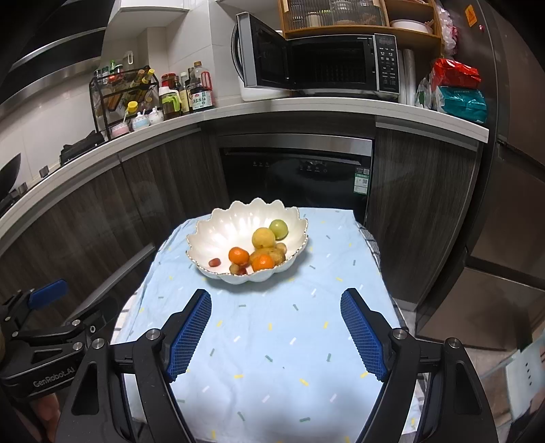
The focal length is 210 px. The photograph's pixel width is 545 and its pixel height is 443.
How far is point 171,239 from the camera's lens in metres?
0.560

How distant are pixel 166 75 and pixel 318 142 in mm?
929

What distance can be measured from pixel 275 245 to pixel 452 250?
60.0cm

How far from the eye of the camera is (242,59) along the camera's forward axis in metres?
0.396

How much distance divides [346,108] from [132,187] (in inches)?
26.60

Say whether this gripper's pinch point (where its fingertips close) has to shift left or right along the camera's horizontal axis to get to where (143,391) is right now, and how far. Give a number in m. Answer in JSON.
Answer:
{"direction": "left", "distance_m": 0.044}

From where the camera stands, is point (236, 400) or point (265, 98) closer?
point (236, 400)

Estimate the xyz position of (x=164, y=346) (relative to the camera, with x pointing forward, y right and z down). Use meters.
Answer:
(0.068, -0.045, 0.045)

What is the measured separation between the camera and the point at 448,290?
19.29 inches

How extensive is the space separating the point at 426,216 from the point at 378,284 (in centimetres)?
33.3

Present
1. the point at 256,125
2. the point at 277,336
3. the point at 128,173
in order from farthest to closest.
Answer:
the point at 256,125 > the point at 128,173 > the point at 277,336

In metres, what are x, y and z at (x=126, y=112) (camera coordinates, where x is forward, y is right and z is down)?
(0.661, -0.688, -0.561)

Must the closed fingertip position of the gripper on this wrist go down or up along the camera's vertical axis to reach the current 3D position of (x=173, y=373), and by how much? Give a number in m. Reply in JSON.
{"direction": "down", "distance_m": 0.017}

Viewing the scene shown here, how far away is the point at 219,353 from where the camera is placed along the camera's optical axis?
29.9 cm

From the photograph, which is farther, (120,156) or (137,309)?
(120,156)

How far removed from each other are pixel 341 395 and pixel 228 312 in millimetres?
250

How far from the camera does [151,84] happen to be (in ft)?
2.356

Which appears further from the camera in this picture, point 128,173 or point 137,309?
point 128,173

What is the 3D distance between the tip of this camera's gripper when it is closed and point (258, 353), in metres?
0.231

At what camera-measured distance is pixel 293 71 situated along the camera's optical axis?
2.133 feet

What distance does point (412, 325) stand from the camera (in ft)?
2.366

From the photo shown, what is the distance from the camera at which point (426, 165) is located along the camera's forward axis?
44.4cm

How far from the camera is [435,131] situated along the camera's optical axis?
377 millimetres

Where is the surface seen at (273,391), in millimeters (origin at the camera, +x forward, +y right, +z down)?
(242, -4, 226)

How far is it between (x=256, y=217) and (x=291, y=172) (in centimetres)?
23.0

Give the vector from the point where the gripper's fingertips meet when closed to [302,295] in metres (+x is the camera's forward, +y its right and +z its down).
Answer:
(0.260, 0.051, 0.081)

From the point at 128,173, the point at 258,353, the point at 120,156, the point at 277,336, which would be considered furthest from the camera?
the point at 128,173
